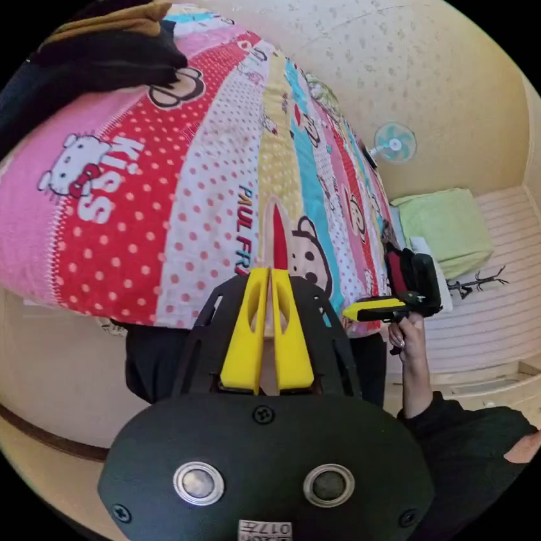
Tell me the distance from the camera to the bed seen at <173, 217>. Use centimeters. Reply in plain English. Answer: 17.6 centimeters from the camera.
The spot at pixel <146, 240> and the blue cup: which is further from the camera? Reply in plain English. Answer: The camera can't see the blue cup from here.
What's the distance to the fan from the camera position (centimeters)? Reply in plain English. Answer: 102.3 centimeters, roughly.
